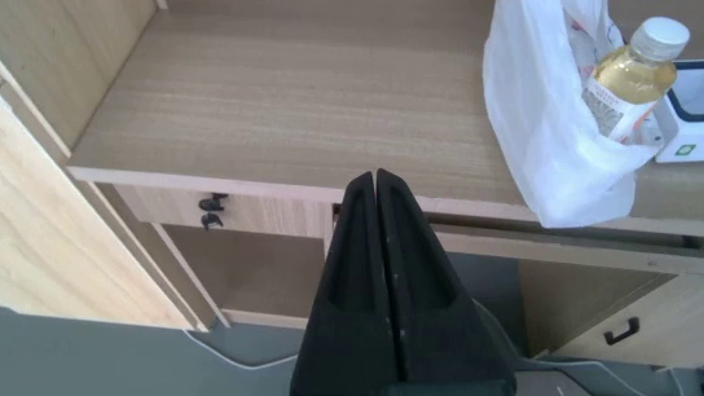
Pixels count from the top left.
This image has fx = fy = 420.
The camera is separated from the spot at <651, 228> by 20 inches.
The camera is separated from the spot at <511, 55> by 20 inches.
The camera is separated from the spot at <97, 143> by 20 inches.
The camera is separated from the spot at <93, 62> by 21 inches.
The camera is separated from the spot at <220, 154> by 20 inches.
